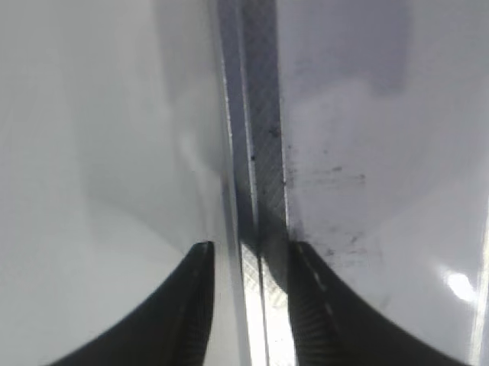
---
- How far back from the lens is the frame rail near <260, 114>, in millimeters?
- 107 mm
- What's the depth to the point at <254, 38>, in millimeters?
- 102 mm
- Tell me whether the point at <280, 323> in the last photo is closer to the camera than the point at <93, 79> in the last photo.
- No
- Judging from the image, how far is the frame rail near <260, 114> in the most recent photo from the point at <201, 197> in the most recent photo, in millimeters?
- 31 mm
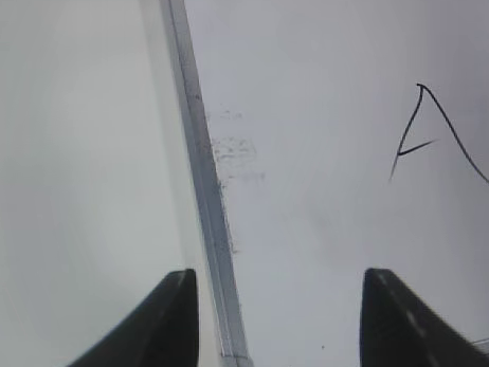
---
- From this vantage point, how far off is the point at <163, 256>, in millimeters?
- 363 mm
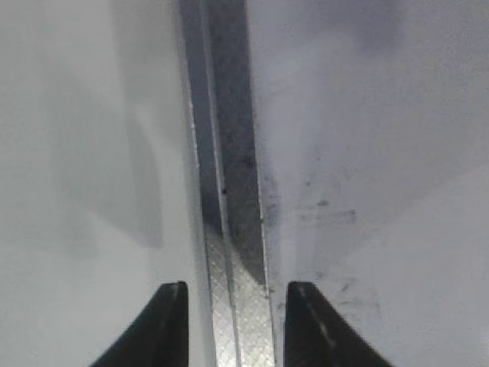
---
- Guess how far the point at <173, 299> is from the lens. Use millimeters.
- 104 mm
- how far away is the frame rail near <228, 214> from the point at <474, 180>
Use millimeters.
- 69 mm
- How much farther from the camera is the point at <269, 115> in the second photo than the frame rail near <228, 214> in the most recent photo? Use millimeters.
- 245 mm
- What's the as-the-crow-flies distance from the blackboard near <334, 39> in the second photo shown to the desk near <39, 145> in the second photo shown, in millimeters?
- 225 mm
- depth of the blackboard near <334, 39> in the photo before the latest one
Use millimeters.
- 387 mm
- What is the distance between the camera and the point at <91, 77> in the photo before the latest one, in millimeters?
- 377 mm
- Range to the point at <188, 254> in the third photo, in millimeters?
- 137 mm
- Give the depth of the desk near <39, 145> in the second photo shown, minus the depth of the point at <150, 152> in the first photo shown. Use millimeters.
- 258 mm
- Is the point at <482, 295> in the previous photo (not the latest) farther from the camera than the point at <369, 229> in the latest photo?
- Yes
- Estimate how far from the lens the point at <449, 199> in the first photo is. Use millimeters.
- 124 mm
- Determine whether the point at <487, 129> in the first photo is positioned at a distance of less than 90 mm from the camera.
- No
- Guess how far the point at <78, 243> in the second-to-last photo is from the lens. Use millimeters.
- 361 mm
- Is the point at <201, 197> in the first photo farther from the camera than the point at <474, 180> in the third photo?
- No
